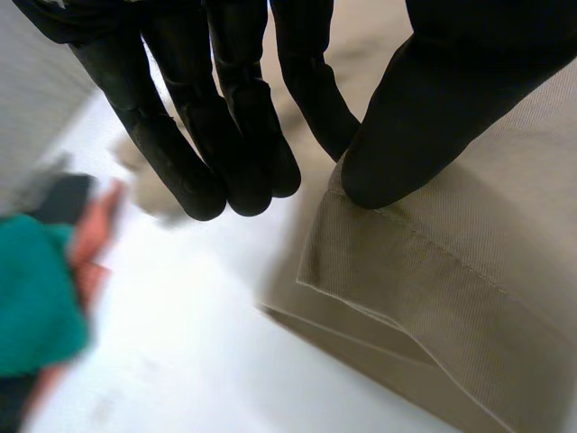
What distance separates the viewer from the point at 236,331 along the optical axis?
0.24 metres

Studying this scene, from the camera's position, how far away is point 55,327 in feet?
0.99

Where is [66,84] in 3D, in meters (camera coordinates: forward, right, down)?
(0.672, -0.427, -0.259)

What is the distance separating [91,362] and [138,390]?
0.209 ft

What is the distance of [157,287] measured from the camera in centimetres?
29.5

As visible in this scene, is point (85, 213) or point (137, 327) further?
point (85, 213)

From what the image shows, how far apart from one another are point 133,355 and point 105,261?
4.76 inches

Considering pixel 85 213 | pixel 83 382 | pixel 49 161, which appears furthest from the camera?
pixel 49 161

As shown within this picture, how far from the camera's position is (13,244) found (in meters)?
0.33

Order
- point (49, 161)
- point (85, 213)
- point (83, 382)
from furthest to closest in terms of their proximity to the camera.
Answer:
point (49, 161) → point (85, 213) → point (83, 382)

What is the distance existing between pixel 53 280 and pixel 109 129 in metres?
0.31

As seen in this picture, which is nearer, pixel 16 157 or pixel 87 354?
pixel 87 354

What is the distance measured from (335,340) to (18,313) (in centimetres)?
27.1

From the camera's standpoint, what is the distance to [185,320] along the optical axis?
262 mm

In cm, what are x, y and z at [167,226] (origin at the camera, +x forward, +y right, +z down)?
(32.9, -11.4, 0.7)

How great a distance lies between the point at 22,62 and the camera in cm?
61.8

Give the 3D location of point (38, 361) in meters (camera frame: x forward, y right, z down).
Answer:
(0.287, -0.205, 0.116)

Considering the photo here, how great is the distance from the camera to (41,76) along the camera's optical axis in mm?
643

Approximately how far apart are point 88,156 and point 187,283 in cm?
37.3

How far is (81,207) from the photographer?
428 millimetres

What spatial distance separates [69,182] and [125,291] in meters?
0.21

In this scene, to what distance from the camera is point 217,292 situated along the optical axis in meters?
0.26
